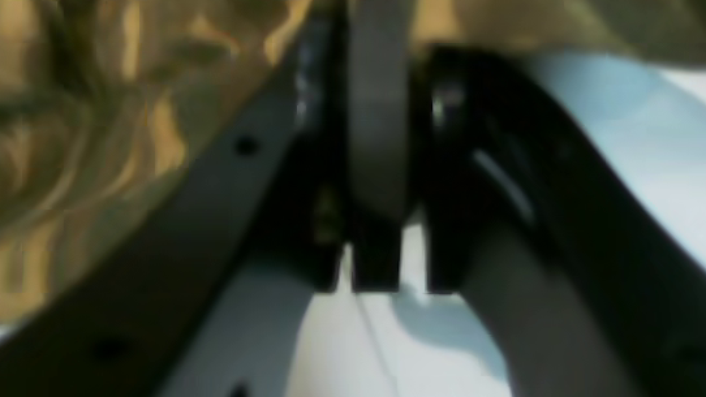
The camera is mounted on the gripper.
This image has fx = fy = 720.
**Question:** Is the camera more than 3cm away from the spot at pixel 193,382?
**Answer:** yes

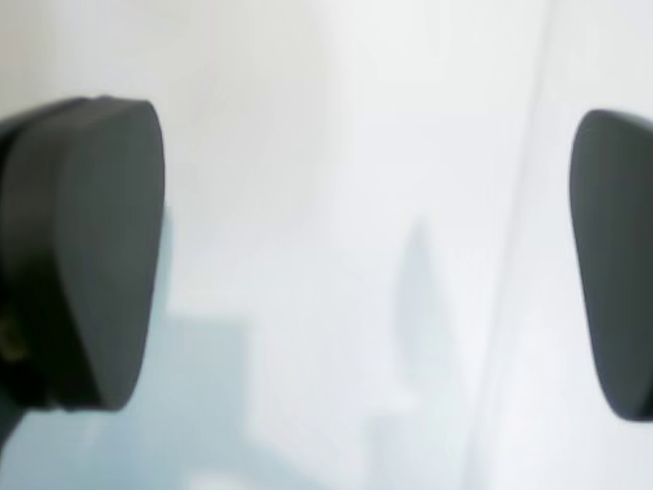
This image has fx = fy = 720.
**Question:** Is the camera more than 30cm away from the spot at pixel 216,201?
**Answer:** no

